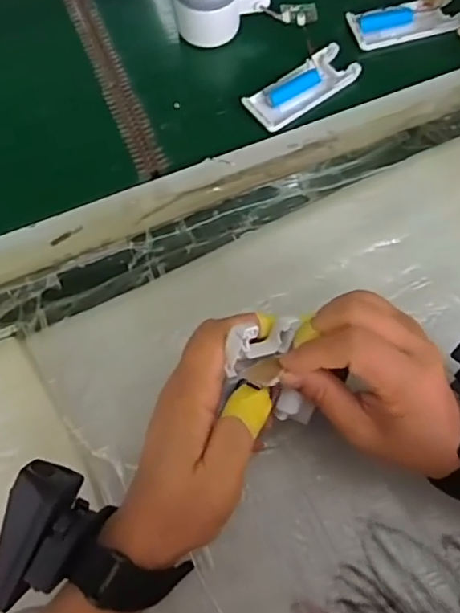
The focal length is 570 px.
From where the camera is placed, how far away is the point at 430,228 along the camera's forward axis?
1.429 ft

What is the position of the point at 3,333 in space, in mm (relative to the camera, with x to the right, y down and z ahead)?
(-165, 19, 419)

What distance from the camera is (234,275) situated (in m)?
0.427

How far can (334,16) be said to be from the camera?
20.69 inches

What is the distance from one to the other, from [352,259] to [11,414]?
26.9 centimetres

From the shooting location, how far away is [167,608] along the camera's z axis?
1.169ft

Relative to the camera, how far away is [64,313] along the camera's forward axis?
0.425 meters

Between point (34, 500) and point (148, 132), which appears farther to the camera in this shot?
point (148, 132)

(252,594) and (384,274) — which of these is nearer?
(252,594)

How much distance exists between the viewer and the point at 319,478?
0.387m

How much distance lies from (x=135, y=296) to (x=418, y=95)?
30.7 centimetres

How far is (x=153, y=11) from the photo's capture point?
1.781ft

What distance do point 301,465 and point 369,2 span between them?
17.31 inches

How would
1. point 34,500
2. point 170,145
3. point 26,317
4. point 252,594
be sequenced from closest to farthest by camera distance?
point 34,500 < point 252,594 < point 26,317 < point 170,145

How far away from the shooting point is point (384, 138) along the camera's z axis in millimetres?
473

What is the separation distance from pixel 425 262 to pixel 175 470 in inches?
10.19

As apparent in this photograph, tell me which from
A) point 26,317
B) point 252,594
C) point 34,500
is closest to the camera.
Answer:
point 34,500

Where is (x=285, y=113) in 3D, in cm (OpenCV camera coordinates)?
(4.8, -16.7, 49.3)

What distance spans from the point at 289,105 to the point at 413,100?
0.365 ft

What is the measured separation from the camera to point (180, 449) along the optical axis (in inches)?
10.98

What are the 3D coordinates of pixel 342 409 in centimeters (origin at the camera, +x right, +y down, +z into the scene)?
(6.1, 5.5, 30.5)

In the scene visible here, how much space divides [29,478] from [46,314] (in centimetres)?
16.3

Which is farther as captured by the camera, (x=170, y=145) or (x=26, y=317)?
(x=170, y=145)
